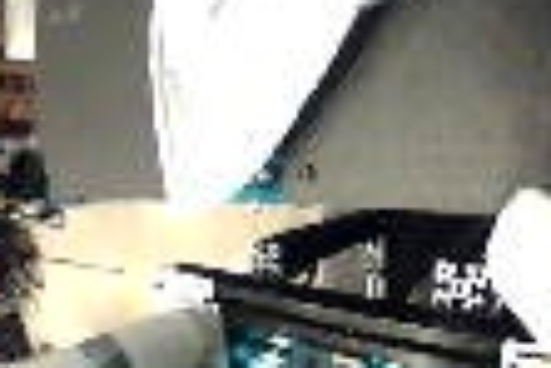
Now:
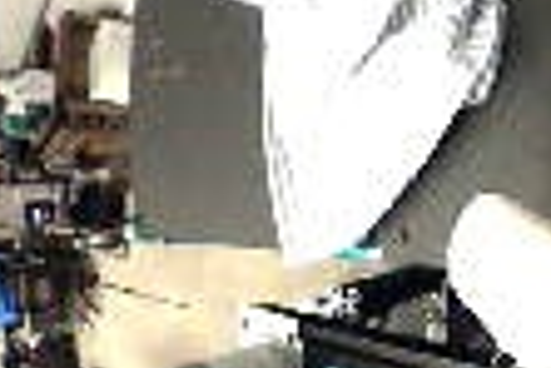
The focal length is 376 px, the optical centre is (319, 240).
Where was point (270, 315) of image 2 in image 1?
[189, 277]
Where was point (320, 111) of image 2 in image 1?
[209, 30]
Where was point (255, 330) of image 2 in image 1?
[174, 294]
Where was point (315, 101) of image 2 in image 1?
[203, 19]
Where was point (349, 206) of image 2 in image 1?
[239, 137]
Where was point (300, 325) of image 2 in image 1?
[214, 286]
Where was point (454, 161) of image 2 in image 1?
[367, 75]
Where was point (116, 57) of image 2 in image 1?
[27, 9]
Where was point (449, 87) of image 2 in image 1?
out of view
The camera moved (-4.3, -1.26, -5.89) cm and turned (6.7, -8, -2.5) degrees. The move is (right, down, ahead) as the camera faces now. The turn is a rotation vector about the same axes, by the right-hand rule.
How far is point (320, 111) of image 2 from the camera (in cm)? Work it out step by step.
In image 1: (209, 30)
Lens distortion: too large to triangulate
Estimated depth ≈ 36.1 cm
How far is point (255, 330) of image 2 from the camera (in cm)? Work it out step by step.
In image 1: (174, 294)
Lens distortion: too large to triangulate
Estimated depth ≈ 58.8 cm
